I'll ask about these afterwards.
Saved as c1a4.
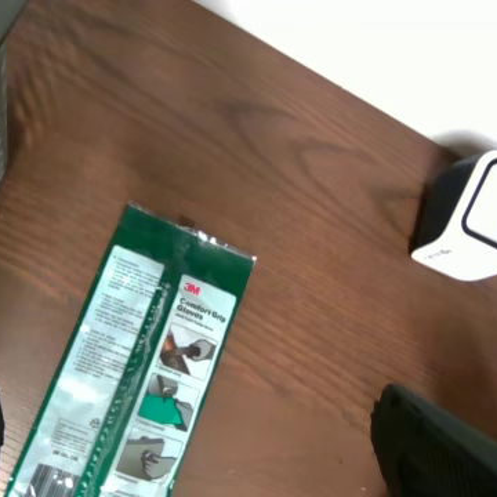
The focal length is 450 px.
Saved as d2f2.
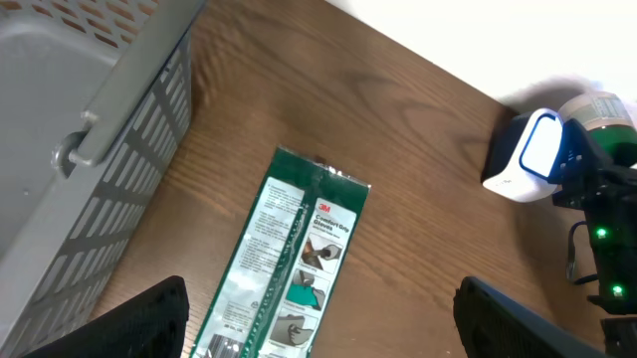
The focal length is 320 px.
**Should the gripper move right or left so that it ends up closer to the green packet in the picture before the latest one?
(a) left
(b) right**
a

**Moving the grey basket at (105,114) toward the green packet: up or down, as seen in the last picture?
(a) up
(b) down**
b

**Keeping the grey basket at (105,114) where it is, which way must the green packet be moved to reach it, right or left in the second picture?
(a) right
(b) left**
b

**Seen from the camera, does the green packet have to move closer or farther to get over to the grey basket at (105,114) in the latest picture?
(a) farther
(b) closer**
b

